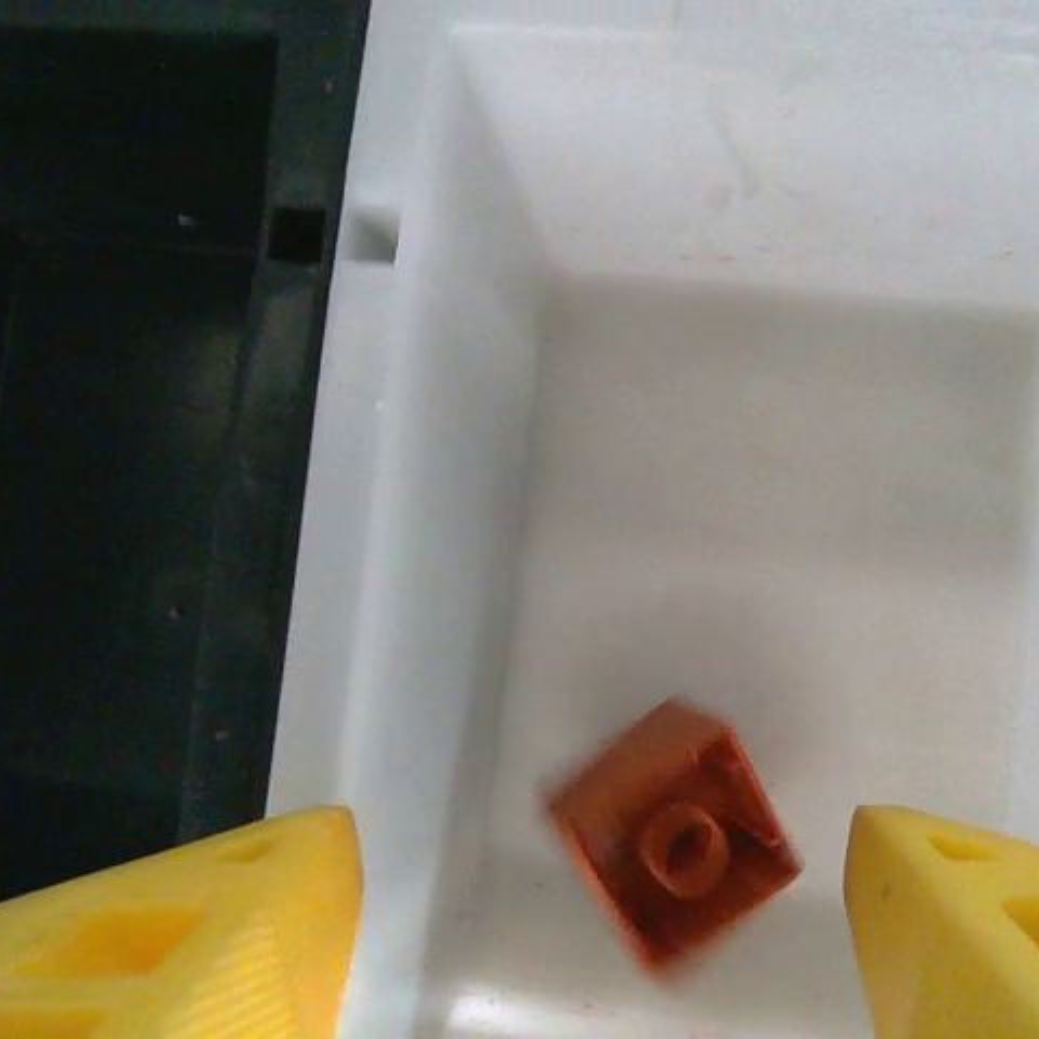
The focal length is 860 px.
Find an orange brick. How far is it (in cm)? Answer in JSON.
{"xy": [672, 853], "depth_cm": 14.6}
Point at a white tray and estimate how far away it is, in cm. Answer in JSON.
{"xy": [771, 433], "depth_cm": 16.7}
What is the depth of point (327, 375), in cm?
9.9
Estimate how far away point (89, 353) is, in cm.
18.5
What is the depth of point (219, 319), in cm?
18.2
